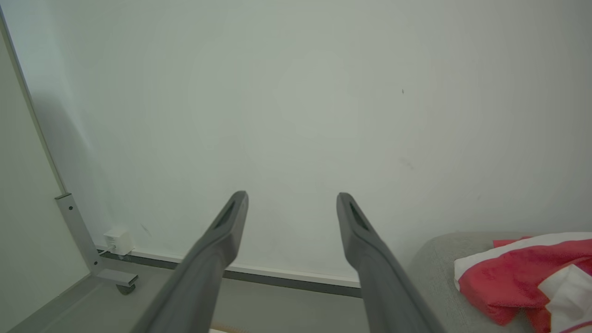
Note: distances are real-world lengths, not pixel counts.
- direct distance pixel 206,168–pixel 508,201: 0.776 metres
- camera-to-pixel 277,257 distance: 0.736 metres
- pixel 291,29 z distance from camera: 0.484 metres
- far object pixel 141,234 vs pixel 110,95: pixel 141,234
